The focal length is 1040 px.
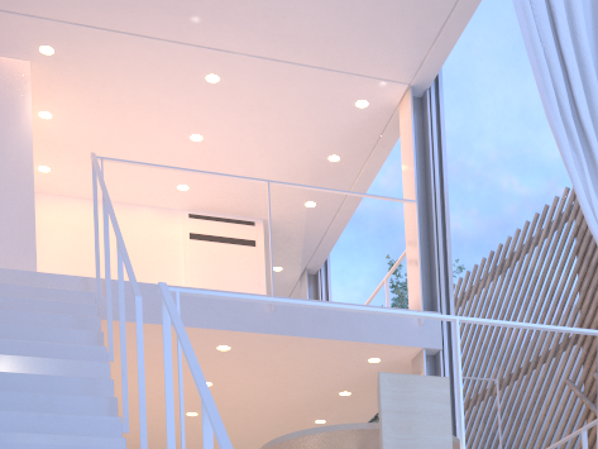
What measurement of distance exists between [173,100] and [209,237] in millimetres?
999

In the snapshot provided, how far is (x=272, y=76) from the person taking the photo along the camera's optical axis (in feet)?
17.0

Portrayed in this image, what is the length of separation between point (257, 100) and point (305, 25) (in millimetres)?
537

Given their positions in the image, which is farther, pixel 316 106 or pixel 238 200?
pixel 238 200

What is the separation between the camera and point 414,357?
189 inches

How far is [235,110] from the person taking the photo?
17.7 feet

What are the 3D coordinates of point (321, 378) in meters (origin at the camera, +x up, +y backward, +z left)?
(-0.66, -5.02, -0.09)

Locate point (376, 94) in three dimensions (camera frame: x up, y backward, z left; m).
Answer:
(0.53, -5.28, -0.35)

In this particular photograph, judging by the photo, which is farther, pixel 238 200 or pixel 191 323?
pixel 238 200

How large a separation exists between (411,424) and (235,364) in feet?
7.43

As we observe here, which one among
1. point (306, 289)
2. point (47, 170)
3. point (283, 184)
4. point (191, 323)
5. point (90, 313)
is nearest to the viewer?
point (90, 313)

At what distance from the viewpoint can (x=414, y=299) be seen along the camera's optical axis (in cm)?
488

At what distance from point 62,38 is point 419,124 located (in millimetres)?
1514

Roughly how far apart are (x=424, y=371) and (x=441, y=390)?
195cm

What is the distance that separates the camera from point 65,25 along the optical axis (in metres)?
4.90

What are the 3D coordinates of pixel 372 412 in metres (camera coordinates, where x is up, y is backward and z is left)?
(-0.89, -5.49, -0.36)

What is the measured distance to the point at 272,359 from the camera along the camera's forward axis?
15.7ft

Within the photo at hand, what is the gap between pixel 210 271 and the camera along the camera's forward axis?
6066 millimetres

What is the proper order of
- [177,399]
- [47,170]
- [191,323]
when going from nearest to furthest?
1. [191,323]
2. [177,399]
3. [47,170]

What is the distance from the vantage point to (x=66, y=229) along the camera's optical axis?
598 cm

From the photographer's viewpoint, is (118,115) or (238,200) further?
(238,200)

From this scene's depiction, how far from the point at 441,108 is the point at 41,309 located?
2.09 metres

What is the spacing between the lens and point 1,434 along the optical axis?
116 inches
